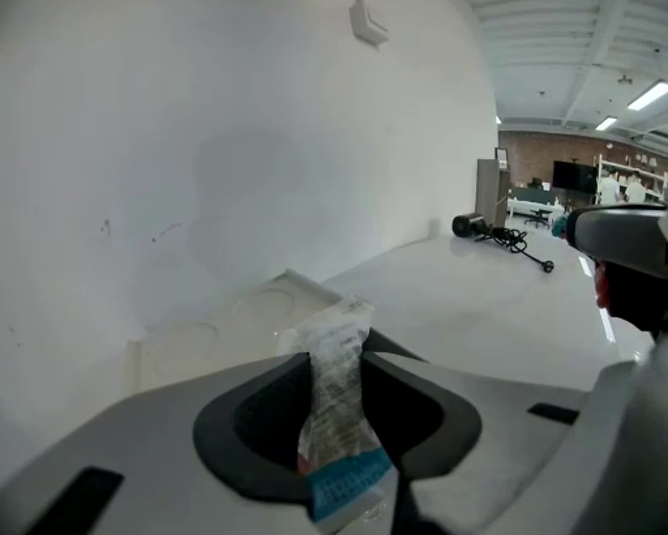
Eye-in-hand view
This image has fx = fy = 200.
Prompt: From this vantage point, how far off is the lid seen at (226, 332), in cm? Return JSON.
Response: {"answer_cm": 20.7}

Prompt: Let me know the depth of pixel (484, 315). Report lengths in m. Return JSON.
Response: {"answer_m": 0.262}

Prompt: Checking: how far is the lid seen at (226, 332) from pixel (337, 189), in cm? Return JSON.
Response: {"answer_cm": 31.3}

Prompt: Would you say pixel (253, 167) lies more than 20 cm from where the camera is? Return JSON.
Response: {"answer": true}

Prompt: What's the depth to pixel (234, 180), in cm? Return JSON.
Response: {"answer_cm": 25.5}

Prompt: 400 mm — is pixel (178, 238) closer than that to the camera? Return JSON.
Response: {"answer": true}

